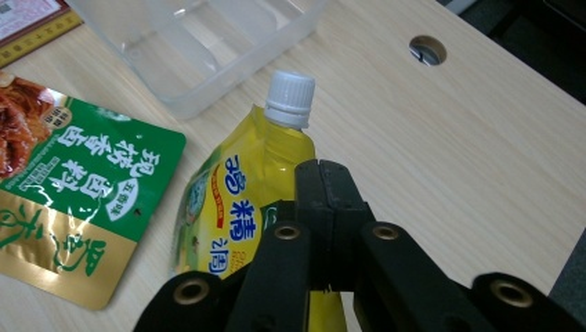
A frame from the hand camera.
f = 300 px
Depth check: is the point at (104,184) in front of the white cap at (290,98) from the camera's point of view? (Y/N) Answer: N
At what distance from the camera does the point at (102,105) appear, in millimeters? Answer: Somewhere near 307 mm.
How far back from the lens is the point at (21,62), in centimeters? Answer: The camera is 31.6 cm from the point at (21,62).
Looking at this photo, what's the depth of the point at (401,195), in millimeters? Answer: The point at (401,195) sits about 301 mm away.
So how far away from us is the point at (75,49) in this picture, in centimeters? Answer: Somewhere near 32.9 cm.
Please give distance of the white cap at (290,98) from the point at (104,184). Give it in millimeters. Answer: Estimated: 221 mm.
